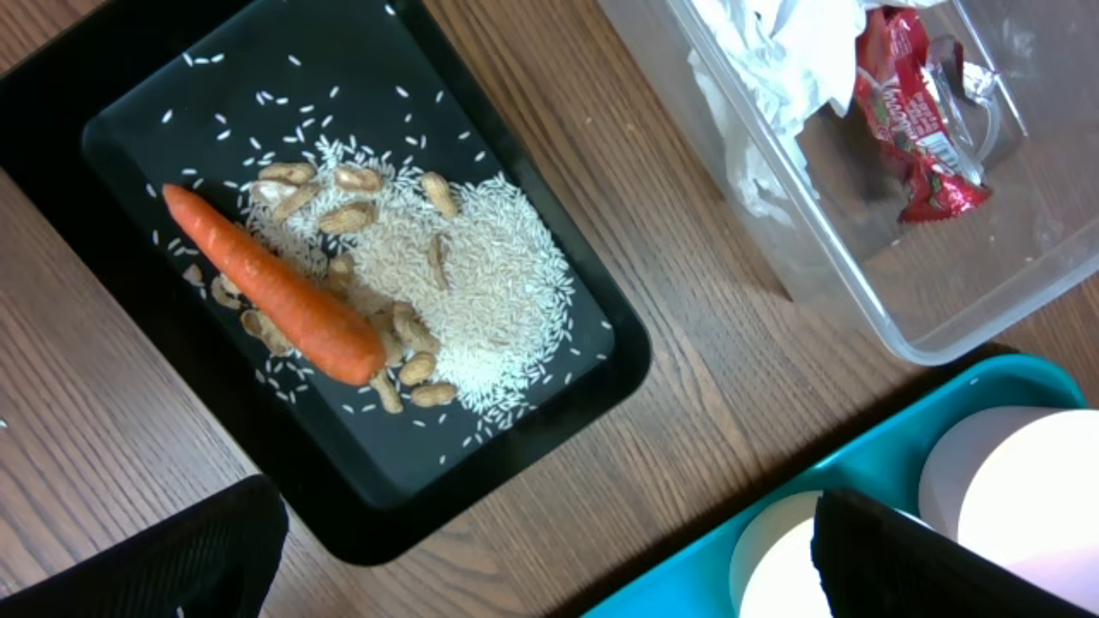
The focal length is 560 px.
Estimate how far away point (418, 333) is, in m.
0.285
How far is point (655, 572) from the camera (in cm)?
30.9
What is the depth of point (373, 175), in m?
0.280
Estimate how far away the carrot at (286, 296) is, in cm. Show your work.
True size ~ 13.2 cm
Endpoints: (164, 193), (375, 372)
Apparent size = sqrt((375 - 164)**2 + (372 - 193)**2) = 277 px
Distance = focal length * true size / apparent size = 560 * 13.2 / 277 = 26.7 cm
